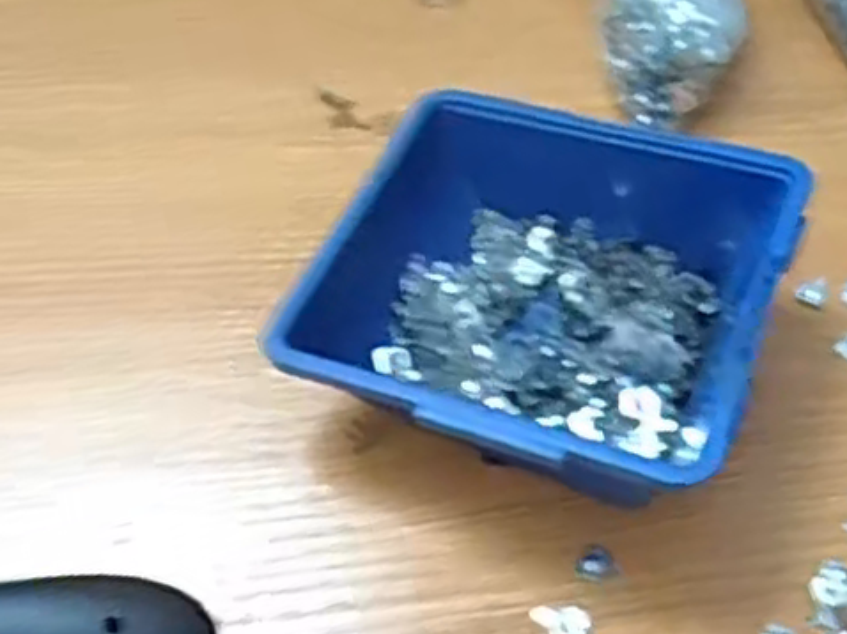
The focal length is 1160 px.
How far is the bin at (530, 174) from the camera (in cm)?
37.2
